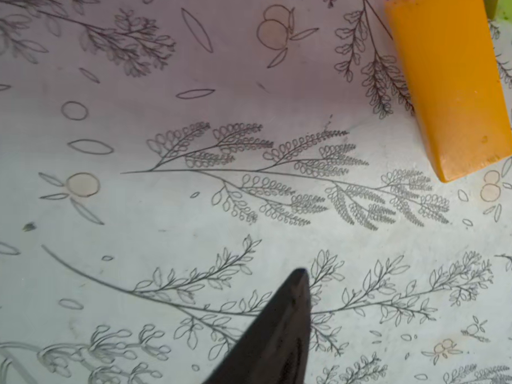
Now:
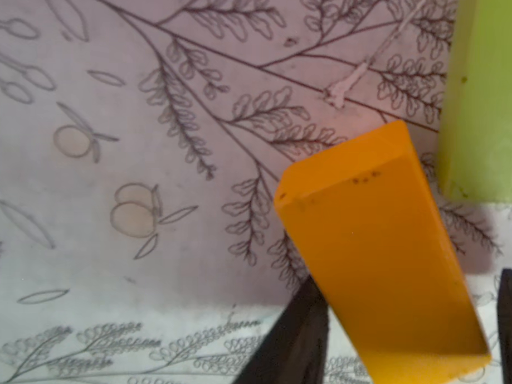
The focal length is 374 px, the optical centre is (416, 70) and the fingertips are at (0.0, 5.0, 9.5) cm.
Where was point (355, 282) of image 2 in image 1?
[439, 68]
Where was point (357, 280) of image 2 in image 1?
[440, 66]
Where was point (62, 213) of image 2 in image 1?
[223, 23]
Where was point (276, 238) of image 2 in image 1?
[368, 61]
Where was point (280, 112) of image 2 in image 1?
out of view
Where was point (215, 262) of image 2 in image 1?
[323, 76]
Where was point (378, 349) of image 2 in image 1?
[442, 129]
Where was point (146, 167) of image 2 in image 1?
out of view
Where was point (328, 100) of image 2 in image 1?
out of view
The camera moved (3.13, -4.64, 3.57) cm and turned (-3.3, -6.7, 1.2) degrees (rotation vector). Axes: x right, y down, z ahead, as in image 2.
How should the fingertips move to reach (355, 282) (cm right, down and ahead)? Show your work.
In image 1: (439, 68)
Lens distortion: small
Corrected for the turn = (439, 68) rotated by (3.3, 6.7, -1.2) degrees = (483, 45)
Parallax in y = 45 − 282 = -237 px
Pixels from centre = 45 − 70 = -25 px
Depth = (focal length × move down − pixels from centre × move ahead) ÷ parallax = (374 × (-4.64) − (-25) × 3.57) ÷ (-237) = (-1735.36 − (-89.25)) ÷ (-237) = -1646.11 ÷ (-237) = 6.9 cm
Right of the camera ≈ -1.1 cm
Down from the camera ≈ 3.7 cm
From the fingertips = (right, down, depth) − fingertips = (-1.1, 3.7, 6.9) − (0.0, 5.0, 9.5) = (-1.1, -1.3, -2.6) cm
Would closing now pinch that exact spot? no
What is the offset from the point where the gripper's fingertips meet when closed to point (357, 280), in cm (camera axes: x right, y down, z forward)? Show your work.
In image 1: (440, 66)
Lens distortion: small
Corrected for the turn = (440, 66) rotated by (3.3, 6.7, -1.2) degrees = (484, 43)
Parallax in y = 43 − 280 = -237 px
Pixels from centre = 43 − 70 = -27 px
Depth = (focal length × move down − pixels from centre × move ahead) ÷ parallax = (374 × (-4.64) − (-27) × 3.57) ÷ (-237) = (-1735.36 − (-96.39)) ÷ (-237) = -1638.97 ÷ (-237) = 6.9 cm
Right of the camera ≈ -1.1 cm
Down from the camera ≈ 3.6 cm
From the fingertips = (right, down, depth) − fingertips = (-1.1, 3.6, 6.9) − (0.0, 5.0, 9.5) = (-1.1, -1.4, -2.6) cm
Would closing now pinch that exact spot? no
